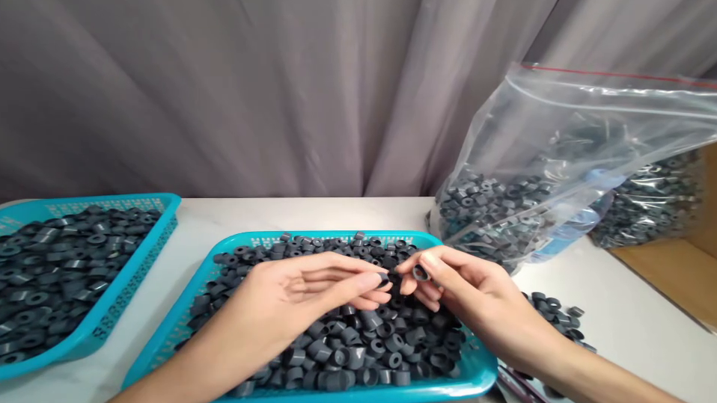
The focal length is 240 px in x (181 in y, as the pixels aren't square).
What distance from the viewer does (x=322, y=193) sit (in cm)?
47.5

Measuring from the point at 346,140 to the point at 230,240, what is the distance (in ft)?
0.798

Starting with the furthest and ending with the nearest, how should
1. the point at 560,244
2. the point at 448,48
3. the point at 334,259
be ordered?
the point at 560,244 > the point at 448,48 > the point at 334,259

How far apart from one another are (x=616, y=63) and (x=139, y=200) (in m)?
0.700

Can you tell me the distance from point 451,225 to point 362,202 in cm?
22.1

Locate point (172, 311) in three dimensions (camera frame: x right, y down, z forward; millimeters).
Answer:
(-166, 131, 224)

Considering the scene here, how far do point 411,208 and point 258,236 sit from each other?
28.7cm

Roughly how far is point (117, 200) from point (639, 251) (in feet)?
2.709

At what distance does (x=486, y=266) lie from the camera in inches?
7.57

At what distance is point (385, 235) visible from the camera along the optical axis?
12.56 inches

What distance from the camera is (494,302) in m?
0.171

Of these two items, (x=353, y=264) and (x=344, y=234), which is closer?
(x=353, y=264)

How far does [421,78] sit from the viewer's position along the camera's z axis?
0.277 metres

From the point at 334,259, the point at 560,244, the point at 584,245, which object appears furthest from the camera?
the point at 584,245

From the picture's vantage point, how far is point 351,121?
0.346 metres

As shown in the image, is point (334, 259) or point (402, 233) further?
point (402, 233)

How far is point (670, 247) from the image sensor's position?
350mm

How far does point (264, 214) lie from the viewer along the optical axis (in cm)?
44.8

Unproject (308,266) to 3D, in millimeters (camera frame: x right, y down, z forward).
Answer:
(-36, 63, 174)

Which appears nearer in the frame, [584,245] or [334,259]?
[334,259]

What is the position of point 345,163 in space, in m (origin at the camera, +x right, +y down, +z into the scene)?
(-0.021, -0.085, 0.410)

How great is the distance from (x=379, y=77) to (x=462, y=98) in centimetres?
13.6

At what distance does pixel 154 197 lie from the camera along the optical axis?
1.260ft
